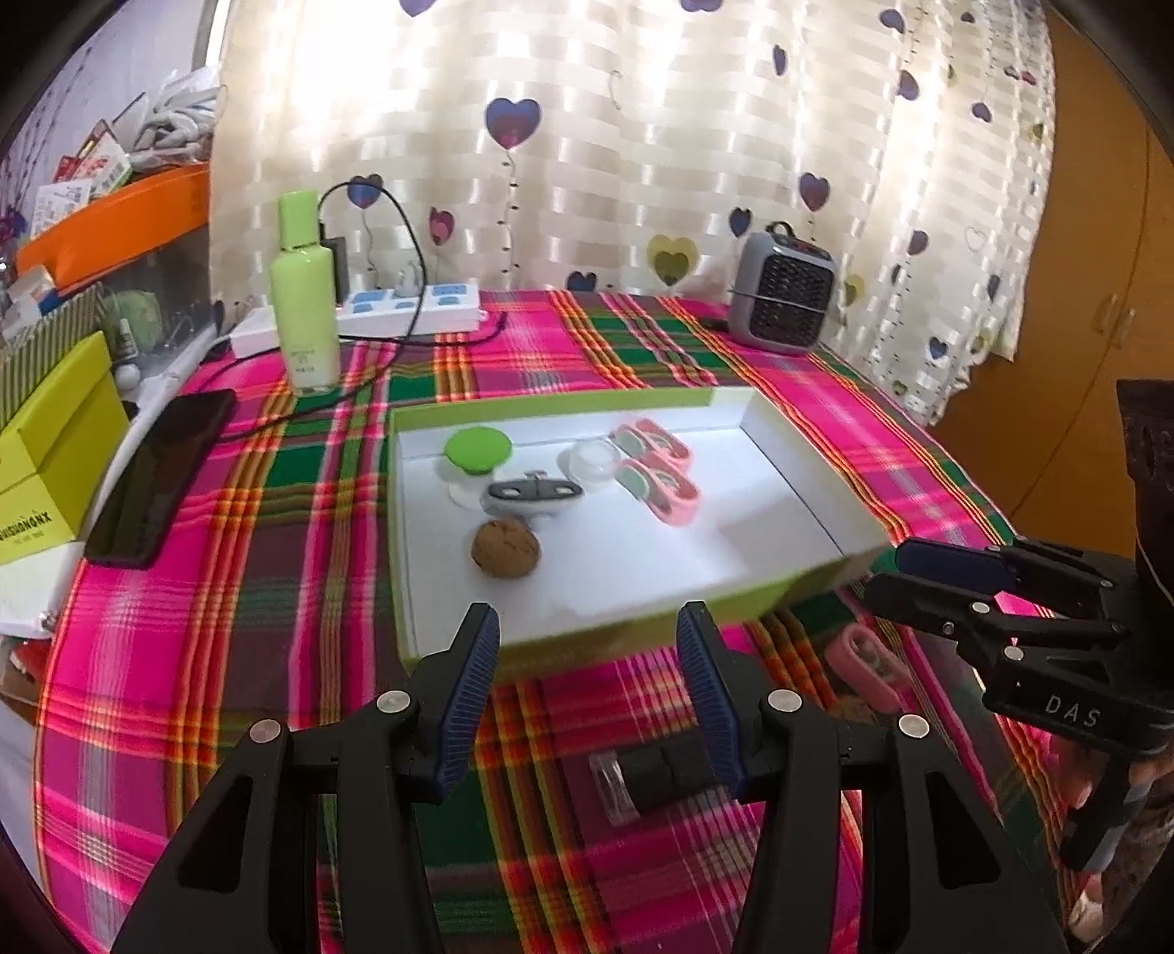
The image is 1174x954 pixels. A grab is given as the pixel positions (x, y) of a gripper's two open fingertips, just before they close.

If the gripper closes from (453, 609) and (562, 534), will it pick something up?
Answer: No

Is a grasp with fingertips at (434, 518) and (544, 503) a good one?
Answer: No

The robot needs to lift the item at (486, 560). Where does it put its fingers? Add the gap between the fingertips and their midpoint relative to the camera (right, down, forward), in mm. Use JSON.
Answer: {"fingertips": [[442, 572], [569, 556]], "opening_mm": 59, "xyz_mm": [-36, 29, 199]}

